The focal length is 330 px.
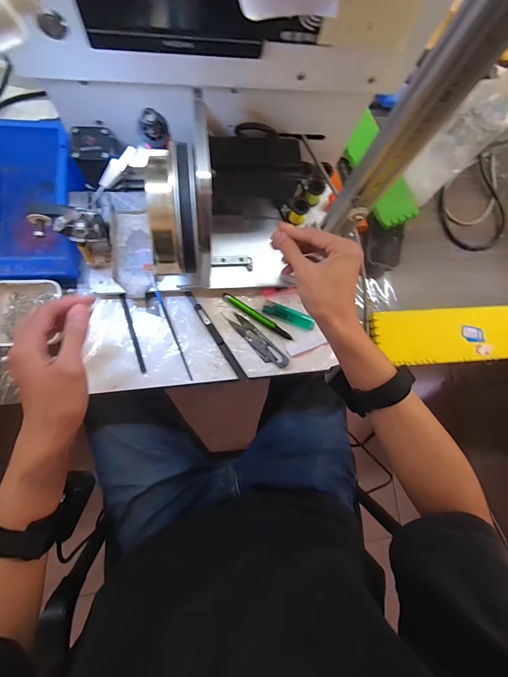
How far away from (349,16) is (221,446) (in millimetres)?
1000

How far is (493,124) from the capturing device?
1.243 ft

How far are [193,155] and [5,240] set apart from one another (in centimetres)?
33.9

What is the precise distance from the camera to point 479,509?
13.54 inches

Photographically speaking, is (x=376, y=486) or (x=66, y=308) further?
(x=376, y=486)

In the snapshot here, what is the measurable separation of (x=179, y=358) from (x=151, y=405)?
0.459ft

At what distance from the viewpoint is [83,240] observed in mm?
361

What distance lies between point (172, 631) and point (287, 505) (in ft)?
0.78

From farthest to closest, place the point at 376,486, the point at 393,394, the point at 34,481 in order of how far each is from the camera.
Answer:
the point at 376,486, the point at 393,394, the point at 34,481

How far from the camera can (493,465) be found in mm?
1384

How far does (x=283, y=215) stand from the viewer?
1.598 feet

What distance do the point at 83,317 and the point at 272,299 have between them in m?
0.25

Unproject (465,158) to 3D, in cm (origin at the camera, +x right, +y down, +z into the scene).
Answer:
(28.6, -24.3, 44.5)

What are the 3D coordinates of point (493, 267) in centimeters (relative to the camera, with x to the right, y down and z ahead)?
(38.7, -11.5, 53.3)

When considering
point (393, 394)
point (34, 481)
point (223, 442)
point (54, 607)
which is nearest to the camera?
point (34, 481)

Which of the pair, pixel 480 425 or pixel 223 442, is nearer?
pixel 223 442

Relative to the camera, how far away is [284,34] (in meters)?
0.27

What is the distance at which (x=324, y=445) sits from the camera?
559mm

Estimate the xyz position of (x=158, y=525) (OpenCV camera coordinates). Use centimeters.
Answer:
(-14.0, 27.2, 48.2)

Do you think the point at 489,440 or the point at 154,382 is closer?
the point at 154,382

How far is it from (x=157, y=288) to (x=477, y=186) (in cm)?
56.3

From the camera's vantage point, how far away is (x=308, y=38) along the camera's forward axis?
266mm

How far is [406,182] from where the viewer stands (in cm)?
49.6
